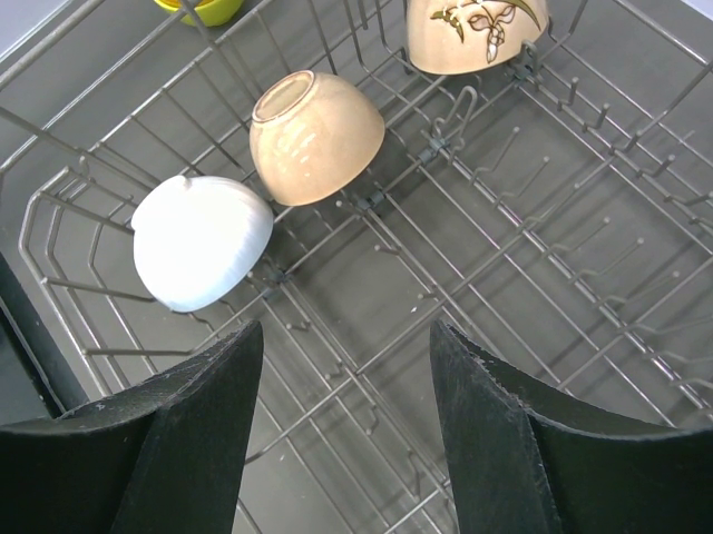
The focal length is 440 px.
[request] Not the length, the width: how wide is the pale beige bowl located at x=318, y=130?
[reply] 10.2 cm
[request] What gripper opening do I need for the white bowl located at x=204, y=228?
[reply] 10.7 cm
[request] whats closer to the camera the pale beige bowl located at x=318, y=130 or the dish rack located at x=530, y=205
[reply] the pale beige bowl
